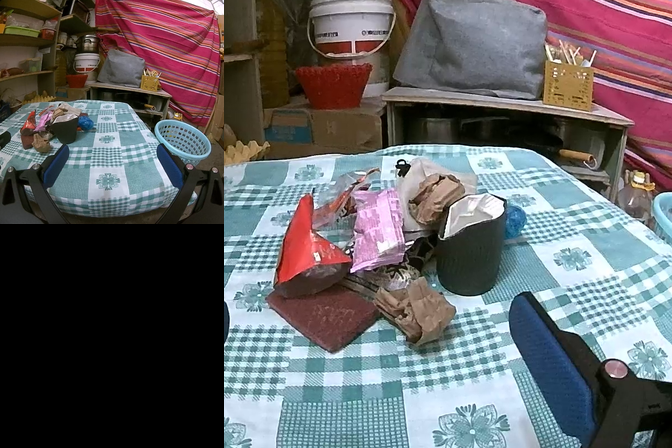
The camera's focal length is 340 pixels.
[request] What's the range from the camera to the table seen at x=345, y=437?
[reply] 6.7 inches
[request] Report the point-to-point distance between the table seen at x=345, y=437 and the point at x=448, y=35.
[reply] 40.4 inches
[request] Pick the farther one: the point at x=626, y=164 or the point at x=307, y=258.
[reply] the point at x=626, y=164
[request] Find the depth of the point at x=347, y=265.
[reply] 10.3 inches
[request] Looking at this photo, what's the depth of the point at x=448, y=35?
[reply] 36.5 inches
[request] Report the depth value at the point at x=400, y=2.
[reply] 43.9 inches
